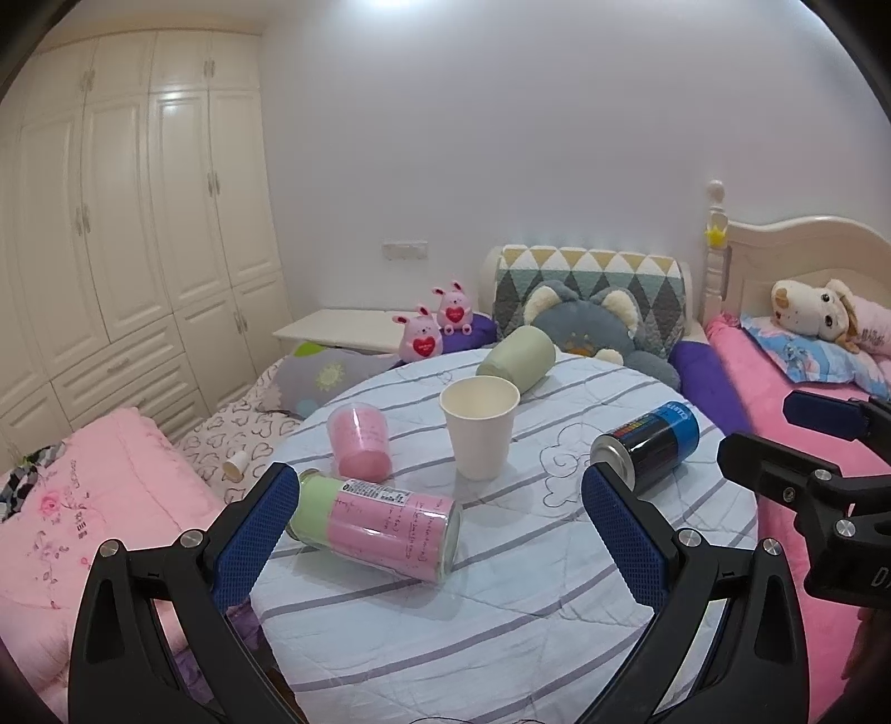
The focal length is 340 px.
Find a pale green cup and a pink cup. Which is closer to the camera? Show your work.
Pale green cup: pixel (517, 358), depth ≈ 43.5 cm
Pink cup: pixel (360, 443), depth ≈ 31.8 cm
Depths: 31.8 < 43.5
Closer to the camera: pink cup
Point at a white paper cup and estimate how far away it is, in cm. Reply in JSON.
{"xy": [480, 426], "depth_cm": 28.8}
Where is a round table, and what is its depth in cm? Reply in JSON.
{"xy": [502, 585], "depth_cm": 21.9}
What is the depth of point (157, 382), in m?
1.328
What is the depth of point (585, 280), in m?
1.026
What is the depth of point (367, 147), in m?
1.352
